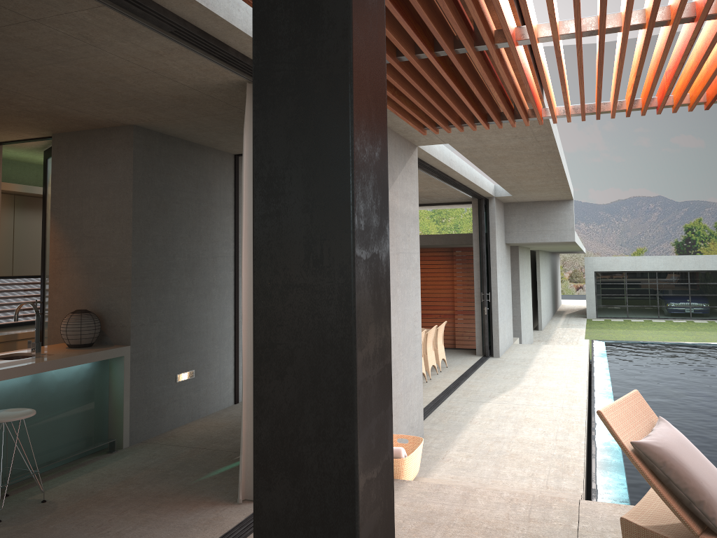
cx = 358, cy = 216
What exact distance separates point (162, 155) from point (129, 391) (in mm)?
2284

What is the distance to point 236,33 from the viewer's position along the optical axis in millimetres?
3578

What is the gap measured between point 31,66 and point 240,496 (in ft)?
10.5

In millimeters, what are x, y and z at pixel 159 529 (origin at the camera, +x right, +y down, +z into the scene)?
(-1226, 1928, 3822)

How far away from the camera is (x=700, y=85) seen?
426 cm

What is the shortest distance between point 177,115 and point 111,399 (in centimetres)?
262

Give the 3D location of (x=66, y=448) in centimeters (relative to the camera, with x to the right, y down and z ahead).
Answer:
(-242, 192, 513)

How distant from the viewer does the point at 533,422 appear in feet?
24.5

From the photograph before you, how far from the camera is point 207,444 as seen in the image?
18.4 feet

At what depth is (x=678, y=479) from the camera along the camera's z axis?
10.3 ft

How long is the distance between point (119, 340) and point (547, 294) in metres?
23.4

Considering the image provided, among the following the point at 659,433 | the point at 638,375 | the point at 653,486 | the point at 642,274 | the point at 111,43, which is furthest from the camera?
the point at 642,274

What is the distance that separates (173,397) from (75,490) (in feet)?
5.62

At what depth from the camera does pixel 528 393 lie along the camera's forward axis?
29.9ft

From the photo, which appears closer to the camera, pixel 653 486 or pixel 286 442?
pixel 286 442

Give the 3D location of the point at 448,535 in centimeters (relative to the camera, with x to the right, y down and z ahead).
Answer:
(54, 191, 372)

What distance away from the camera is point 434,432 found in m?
7.07

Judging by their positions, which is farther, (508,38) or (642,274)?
(642,274)

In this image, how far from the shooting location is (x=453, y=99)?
4.49 metres

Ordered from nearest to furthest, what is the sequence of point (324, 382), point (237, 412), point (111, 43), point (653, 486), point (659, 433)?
1. point (324, 382)
2. point (653, 486)
3. point (659, 433)
4. point (111, 43)
5. point (237, 412)

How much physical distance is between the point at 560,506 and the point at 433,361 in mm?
6357

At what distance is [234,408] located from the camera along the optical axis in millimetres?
7043

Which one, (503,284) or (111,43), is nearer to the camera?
(111,43)
